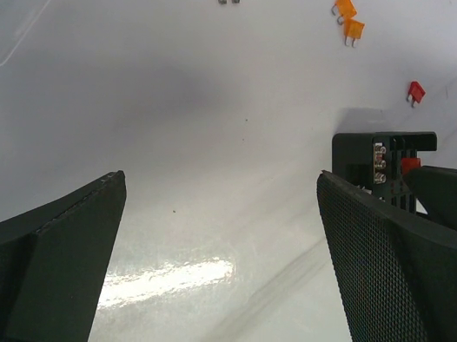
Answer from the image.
(1) What is the depth value of the small red fuse at (416, 92) in cm?
Solution: 31 cm
(2) Before grasping the small red fuse at (416, 92), should you move the gripper right? Return a boolean.
Solution: True
